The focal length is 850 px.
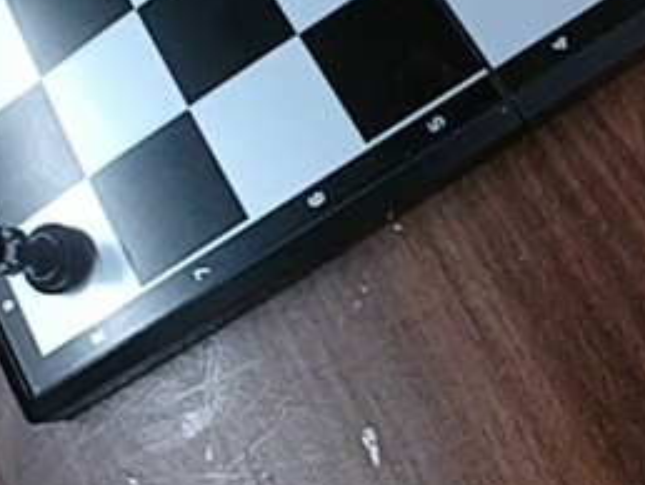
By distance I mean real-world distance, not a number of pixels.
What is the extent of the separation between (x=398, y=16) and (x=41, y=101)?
3.72 inches

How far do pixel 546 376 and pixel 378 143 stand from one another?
6.6 cm

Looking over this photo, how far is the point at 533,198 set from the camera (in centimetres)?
19.5

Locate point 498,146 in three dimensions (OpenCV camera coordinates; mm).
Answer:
(40, -21, 187)

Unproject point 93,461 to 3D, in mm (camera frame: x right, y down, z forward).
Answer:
(-61, 59, 217)

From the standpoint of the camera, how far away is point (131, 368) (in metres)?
0.201

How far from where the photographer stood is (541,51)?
18.1 centimetres

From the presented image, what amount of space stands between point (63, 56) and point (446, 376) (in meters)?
0.126

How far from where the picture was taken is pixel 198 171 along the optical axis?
0.650 ft

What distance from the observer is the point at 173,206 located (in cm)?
19.9

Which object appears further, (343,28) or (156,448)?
(156,448)

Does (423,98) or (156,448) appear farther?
(156,448)

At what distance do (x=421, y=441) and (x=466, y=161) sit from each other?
66mm

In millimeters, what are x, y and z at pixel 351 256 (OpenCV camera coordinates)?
(7, 3, 204)

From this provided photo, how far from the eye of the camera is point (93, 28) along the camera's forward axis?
0.209m

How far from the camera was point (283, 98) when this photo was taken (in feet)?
0.638

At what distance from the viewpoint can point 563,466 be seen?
18.8cm

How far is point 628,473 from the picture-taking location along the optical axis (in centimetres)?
18.4

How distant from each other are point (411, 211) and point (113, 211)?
72 mm

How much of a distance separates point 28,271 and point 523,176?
4.74 inches
